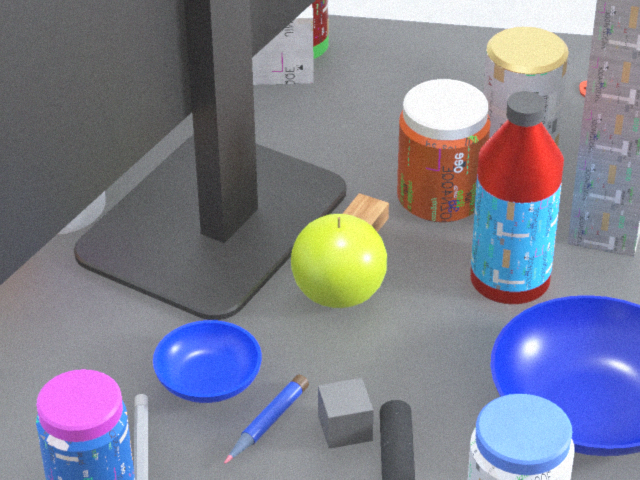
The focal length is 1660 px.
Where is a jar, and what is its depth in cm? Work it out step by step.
Location: (521, 441)
Edge pixels: (472, 437), (571, 437)
Apparent size = 571 − 472 = 99 px
Actual size ≈ 6.8 cm
Depth = focal length × actual size / apparent size = 1660 × 6.8 / 99 = 114.0 cm
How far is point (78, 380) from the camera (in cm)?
113.3
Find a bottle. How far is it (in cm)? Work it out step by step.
Location: (516, 205)
Edge pixels: (476, 193), (558, 201)
Apparent size = √((558 − 476)² + (201 − 193)²) = 82 px
Actual size ≈ 6.7 cm
Depth = focal length × actual size / apparent size = 1660 × 6.7 / 82 = 135.6 cm
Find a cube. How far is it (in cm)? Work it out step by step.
Location: (345, 413)
Edge pixels: (340, 382), (351, 444)
Apparent size = √((351 − 340)² + (444 − 382)²) = 63 px
Actual size ≈ 4.9 cm
Depth = focal length × actual size / apparent size = 1660 × 4.9 / 63 = 129.1 cm
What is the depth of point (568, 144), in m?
1.577
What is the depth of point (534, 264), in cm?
138.3
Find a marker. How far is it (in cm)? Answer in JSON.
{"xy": [269, 415], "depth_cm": 129.6}
